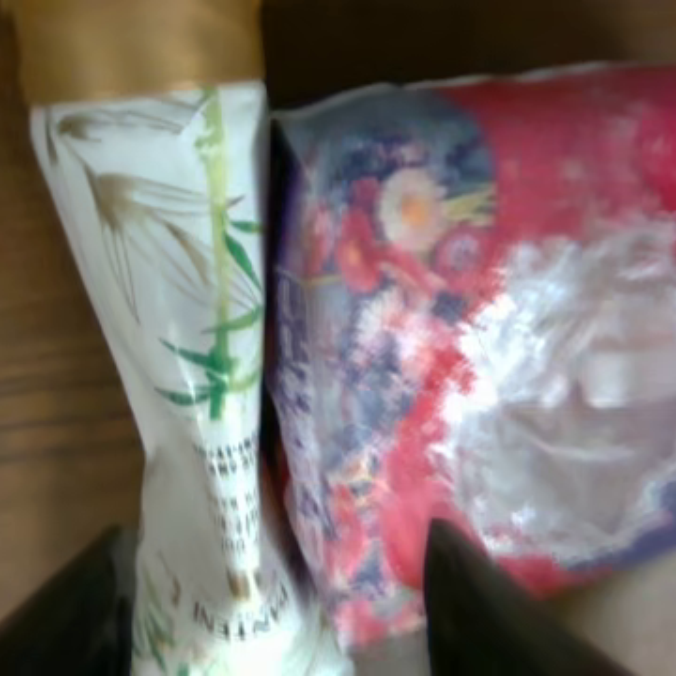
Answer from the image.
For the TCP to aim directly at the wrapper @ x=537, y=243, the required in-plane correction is 0.05 m right and 0.04 m up.
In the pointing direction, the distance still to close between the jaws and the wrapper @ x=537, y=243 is 0.04 m.
